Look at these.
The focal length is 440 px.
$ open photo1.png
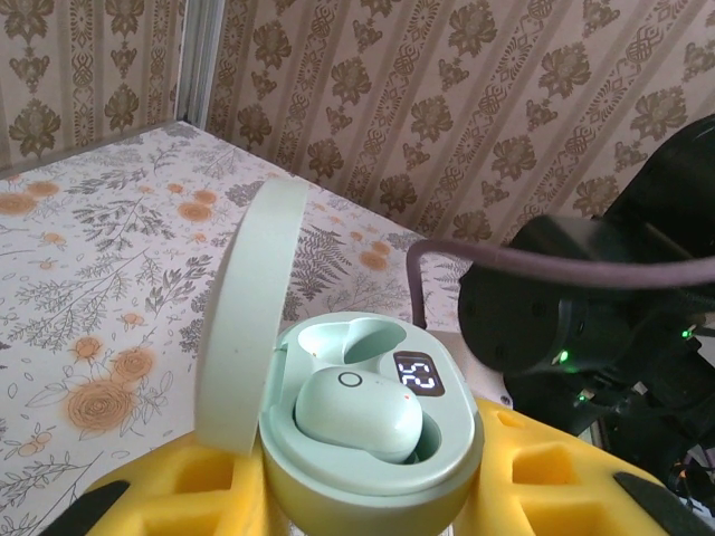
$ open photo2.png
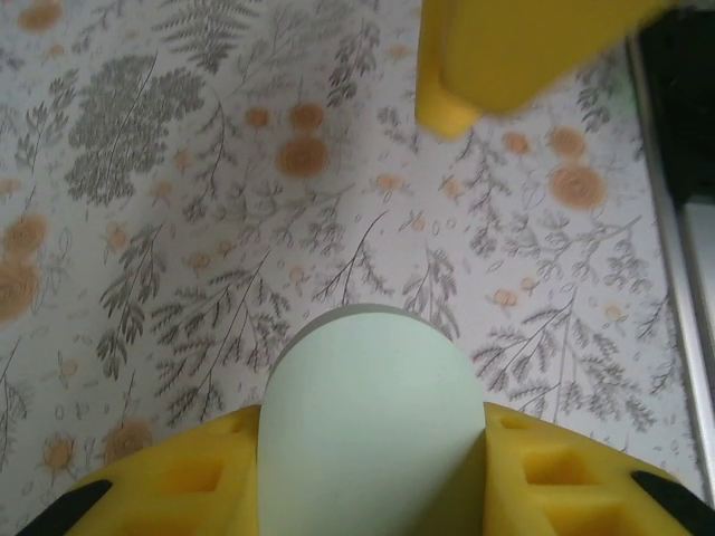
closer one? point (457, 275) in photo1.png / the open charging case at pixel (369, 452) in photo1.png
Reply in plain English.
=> It's the open charging case at pixel (369, 452) in photo1.png.
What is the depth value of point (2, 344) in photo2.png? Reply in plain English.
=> Approximately 27.0 cm.
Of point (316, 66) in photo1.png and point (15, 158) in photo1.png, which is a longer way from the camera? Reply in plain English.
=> The more distant is point (316, 66) in photo1.png.
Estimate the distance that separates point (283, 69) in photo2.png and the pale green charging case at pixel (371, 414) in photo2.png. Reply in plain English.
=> Estimated: 36.0 cm.
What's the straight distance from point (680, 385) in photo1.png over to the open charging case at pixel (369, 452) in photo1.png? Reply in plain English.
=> They're about 45.9 cm apart.
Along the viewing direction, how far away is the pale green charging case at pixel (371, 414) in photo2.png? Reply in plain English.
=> 7.1 cm, roughly.
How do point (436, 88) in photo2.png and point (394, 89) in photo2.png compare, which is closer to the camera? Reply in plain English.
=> The nearer one is point (436, 88) in photo2.png.
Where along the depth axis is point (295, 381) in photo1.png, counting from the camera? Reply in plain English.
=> Around 8.1 cm.
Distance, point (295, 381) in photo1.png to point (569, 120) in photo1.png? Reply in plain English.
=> Estimated: 66.9 cm.
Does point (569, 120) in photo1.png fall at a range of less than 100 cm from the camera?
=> yep
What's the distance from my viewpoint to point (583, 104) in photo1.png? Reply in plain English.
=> It's about 60.9 cm away.
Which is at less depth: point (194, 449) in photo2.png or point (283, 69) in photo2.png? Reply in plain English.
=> It's point (194, 449) in photo2.png.
